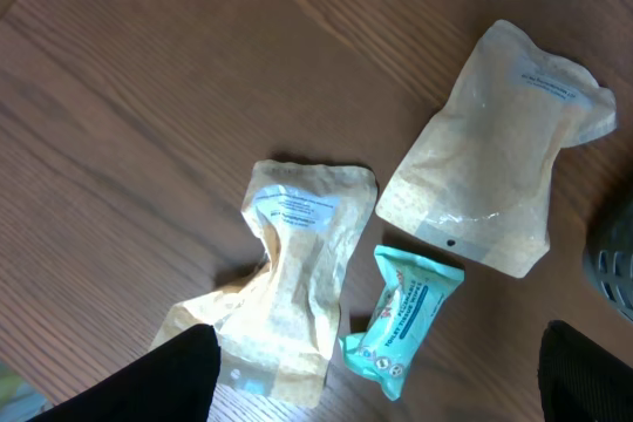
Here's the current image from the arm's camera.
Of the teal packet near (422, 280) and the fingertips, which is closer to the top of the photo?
the teal packet near (422, 280)
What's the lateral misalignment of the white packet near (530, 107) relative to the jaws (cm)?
right: 14.7 centimeters
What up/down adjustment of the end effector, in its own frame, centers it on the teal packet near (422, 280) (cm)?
down: 12.5 centimeters
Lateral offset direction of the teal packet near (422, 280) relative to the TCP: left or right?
right
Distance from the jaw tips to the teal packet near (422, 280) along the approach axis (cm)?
19.7 centimeters
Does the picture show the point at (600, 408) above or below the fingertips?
below
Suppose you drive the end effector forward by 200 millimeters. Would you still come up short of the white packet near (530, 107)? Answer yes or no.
yes
